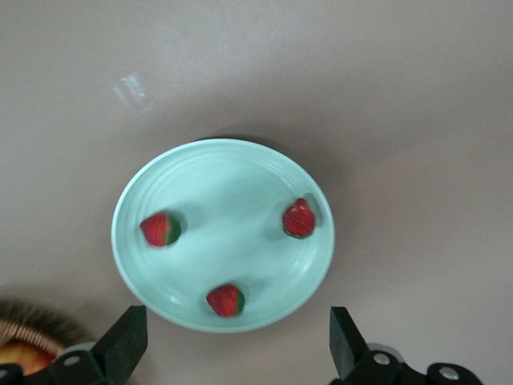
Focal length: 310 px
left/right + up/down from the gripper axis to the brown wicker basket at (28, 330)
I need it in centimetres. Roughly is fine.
left 21 centimetres, down 8 centimetres
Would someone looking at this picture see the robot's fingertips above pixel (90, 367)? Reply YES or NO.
YES
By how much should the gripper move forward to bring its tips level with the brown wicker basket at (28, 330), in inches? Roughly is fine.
roughly 5 inches
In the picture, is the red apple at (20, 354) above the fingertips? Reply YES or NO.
NO
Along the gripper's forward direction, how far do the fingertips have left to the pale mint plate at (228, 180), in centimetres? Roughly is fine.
roughly 12 centimetres
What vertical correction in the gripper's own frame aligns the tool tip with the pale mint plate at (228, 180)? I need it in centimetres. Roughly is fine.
up 7 centimetres
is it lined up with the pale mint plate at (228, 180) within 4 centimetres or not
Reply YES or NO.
NO
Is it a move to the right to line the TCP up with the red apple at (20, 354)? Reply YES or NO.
NO
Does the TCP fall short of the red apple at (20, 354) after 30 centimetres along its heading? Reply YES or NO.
NO
